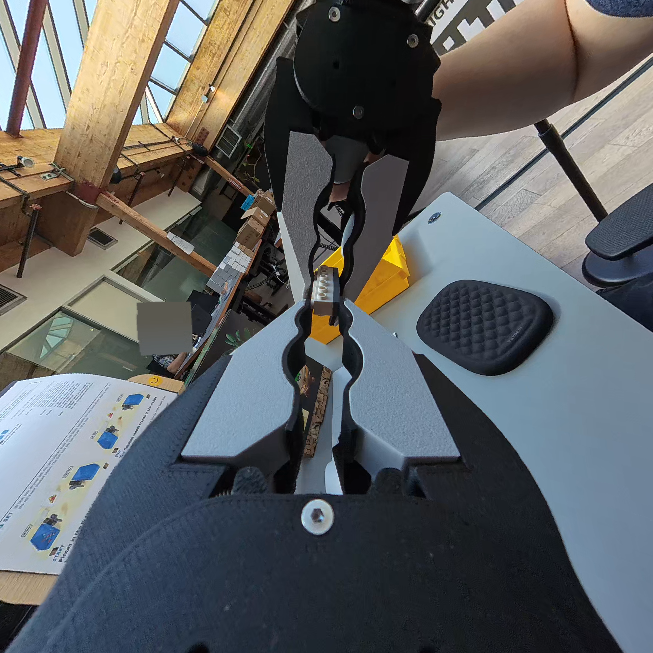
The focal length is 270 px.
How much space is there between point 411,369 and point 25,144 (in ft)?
19.736

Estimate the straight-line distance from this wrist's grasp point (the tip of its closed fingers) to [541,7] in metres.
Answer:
0.341

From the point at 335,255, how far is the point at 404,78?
2.038ft

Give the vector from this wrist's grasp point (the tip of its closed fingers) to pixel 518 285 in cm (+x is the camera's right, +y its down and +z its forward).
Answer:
(27.4, -4.4, 23.7)

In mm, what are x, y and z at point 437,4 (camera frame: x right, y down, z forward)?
(240, -697, 593)

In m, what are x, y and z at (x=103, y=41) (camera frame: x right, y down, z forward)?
(-2.508, -3.204, 3.078)

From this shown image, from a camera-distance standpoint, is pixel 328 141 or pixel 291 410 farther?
pixel 328 141

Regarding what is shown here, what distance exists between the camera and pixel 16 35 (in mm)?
3535

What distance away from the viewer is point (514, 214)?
149.3cm

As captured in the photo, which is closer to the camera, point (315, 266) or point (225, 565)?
point (225, 565)

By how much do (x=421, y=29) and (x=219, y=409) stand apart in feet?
0.650

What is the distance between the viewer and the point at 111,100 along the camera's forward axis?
11.165 feet

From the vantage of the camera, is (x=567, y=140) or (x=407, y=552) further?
(x=567, y=140)

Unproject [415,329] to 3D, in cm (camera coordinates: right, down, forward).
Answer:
(16.3, 0.5, 49.9)

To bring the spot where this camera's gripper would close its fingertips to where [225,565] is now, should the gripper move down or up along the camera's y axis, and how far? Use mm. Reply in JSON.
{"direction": "down", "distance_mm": 53}

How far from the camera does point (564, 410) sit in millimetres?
274

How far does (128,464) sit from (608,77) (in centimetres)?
45.9

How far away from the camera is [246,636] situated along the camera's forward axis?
0.038 meters

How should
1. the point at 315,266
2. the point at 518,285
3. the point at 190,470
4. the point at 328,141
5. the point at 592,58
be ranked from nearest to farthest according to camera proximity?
the point at 190,470, the point at 328,141, the point at 592,58, the point at 518,285, the point at 315,266

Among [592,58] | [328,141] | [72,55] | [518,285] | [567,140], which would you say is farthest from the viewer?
[72,55]

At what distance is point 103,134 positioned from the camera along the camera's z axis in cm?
361.8

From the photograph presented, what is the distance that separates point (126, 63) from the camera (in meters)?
3.194

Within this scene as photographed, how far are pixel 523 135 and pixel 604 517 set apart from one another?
2.384m

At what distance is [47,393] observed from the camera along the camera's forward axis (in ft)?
1.617

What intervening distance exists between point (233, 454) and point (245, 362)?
0.111ft

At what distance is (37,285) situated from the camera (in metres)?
3.995

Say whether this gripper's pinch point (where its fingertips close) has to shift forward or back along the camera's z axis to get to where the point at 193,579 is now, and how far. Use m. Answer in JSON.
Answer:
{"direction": "back", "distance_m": 0.110}
